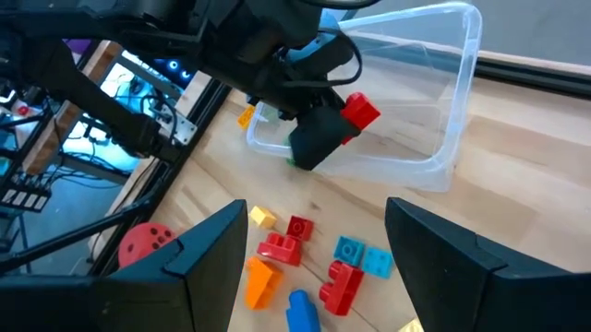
Of the two sideways gaps around the smooth white plastic bin located at [426, 123], is the gap to the left border the smaller one?
a. yes
b. no
-> b
If a pan meant to centre the smooth white plastic bin located at [426, 123] went the right way but far too far, which edge of the view would the smooth white plastic bin located at [426, 123] drift toward, right or left?
a. right
b. left
-> b
